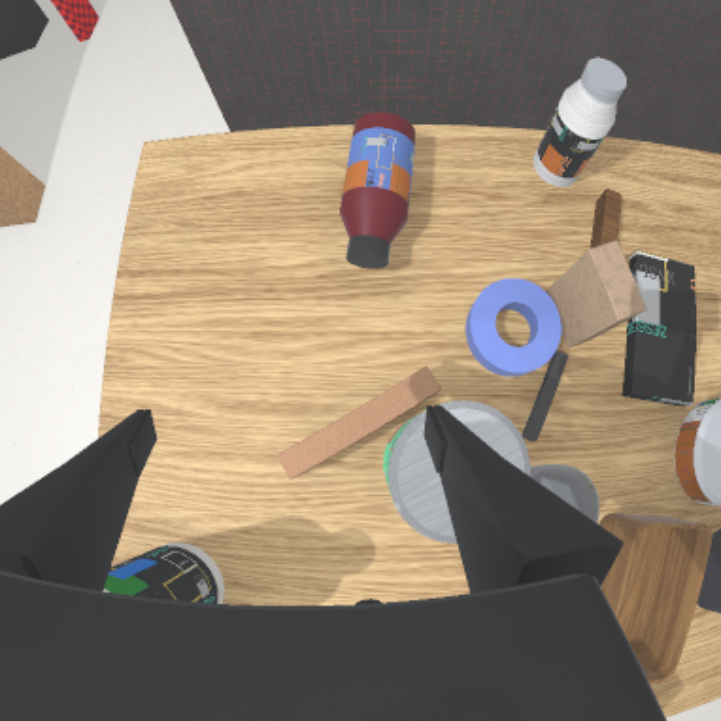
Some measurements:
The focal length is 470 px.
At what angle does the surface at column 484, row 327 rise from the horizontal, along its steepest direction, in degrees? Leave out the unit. 0
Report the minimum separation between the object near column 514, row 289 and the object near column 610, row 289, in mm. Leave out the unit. 5
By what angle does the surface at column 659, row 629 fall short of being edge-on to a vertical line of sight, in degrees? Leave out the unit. 0
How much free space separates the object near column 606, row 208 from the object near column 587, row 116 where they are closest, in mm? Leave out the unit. 25
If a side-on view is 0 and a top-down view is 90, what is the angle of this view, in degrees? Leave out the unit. 80
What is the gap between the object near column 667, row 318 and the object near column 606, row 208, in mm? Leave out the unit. 22
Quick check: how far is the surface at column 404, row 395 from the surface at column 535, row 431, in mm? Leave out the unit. 102
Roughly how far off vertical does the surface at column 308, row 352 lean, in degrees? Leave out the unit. 90
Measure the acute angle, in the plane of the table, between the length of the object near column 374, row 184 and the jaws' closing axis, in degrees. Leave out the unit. 79
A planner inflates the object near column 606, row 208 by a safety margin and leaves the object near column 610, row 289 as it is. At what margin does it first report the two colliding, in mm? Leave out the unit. 30
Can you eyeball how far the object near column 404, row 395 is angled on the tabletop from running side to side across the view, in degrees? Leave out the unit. 31
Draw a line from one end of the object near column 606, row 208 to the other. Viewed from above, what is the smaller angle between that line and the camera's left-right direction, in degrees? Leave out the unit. 71
